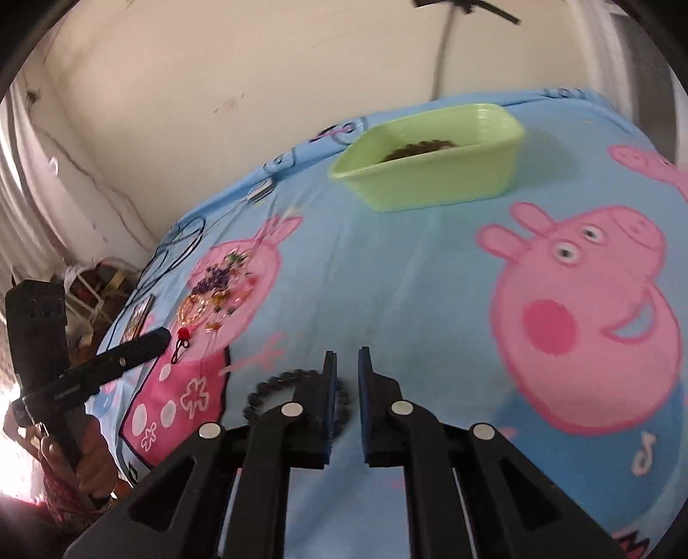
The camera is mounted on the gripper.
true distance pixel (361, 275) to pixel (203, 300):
209 millimetres
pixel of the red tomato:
not visible
